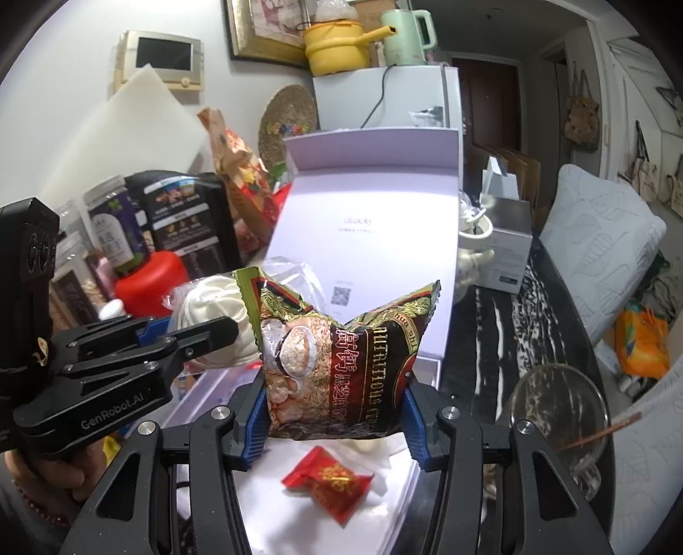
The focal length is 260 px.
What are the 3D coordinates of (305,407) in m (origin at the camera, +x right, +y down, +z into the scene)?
(-0.010, 0.040, 0.084)

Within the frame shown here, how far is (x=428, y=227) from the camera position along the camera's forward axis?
0.26 m

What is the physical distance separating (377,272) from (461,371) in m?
0.15

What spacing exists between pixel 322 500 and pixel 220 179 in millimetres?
388

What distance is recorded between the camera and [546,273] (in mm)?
390

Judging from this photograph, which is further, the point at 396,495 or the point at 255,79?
the point at 255,79

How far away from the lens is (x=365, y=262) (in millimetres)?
272

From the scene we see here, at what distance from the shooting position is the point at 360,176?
310 mm

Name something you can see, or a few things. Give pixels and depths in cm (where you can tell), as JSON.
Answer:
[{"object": "dark marbled counter", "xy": [504, 333], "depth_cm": 30.2}, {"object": "empty glass", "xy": [559, 418]}, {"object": "red candy wrapper", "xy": [328, 483], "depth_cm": 16.7}, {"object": "shiny cereal pouch", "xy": [341, 358], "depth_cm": 8.5}]

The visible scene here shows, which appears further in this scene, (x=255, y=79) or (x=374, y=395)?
(x=255, y=79)

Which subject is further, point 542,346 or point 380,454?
point 542,346

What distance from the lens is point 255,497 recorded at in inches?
7.01

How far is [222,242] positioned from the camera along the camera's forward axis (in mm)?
338

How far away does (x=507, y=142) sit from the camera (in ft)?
8.42

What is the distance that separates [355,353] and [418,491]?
0.19m

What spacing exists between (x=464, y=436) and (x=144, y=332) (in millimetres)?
177

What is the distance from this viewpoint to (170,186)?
0.28 metres

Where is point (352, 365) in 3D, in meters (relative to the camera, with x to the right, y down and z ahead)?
(0.005, 0.025, 0.085)
